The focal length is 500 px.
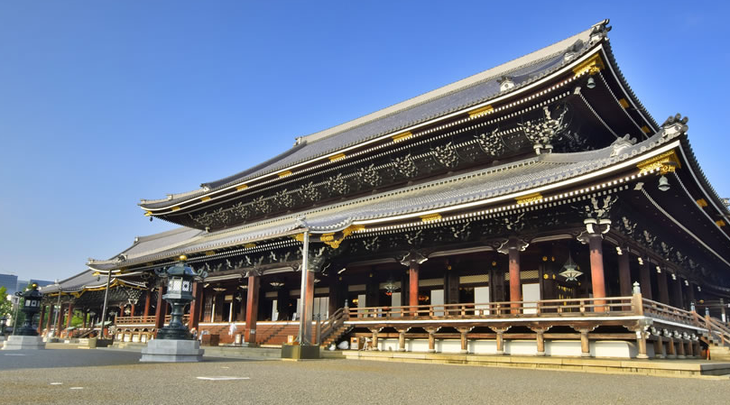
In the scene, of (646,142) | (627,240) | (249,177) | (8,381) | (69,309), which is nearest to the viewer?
(8,381)

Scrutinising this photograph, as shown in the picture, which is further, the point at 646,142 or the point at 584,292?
the point at 584,292

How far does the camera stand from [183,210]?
33014 mm

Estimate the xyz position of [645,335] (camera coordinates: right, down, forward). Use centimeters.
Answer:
(824, 390, 1467)

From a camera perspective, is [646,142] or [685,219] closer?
[646,142]

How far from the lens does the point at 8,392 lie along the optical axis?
6.84 metres

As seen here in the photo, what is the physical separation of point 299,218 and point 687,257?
19613 mm

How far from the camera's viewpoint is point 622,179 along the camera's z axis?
47.6ft

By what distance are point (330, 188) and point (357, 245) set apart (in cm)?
488

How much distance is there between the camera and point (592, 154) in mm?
17414

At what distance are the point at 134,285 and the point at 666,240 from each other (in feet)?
108

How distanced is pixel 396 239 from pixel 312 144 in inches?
702

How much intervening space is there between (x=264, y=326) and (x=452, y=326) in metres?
10.7

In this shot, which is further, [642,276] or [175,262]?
[175,262]

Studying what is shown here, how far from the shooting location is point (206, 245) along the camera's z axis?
88.0 feet

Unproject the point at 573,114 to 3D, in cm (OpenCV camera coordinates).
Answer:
(791, -335, 1905)

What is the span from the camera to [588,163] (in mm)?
15986

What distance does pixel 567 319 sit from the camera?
51.4 ft

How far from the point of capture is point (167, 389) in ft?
24.9

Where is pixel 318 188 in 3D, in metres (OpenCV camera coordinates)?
(-2.45, -0.77, 26.94)

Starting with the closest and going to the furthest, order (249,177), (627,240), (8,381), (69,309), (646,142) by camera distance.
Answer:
1. (8,381)
2. (646,142)
3. (627,240)
4. (249,177)
5. (69,309)

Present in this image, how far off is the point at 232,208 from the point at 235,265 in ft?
18.5

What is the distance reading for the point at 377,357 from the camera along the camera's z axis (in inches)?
737
